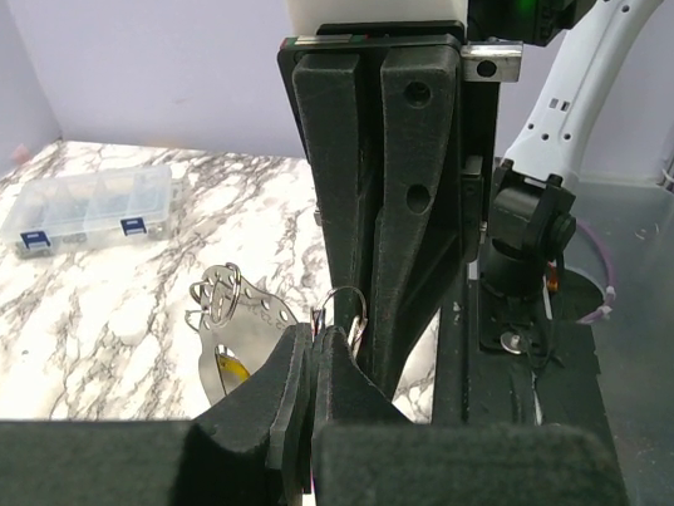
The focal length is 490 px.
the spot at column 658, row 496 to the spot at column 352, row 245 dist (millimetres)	370
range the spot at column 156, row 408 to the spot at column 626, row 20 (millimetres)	527
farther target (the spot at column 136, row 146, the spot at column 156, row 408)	spot at column 136, row 146
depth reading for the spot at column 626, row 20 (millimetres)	410
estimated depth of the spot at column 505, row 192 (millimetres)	468
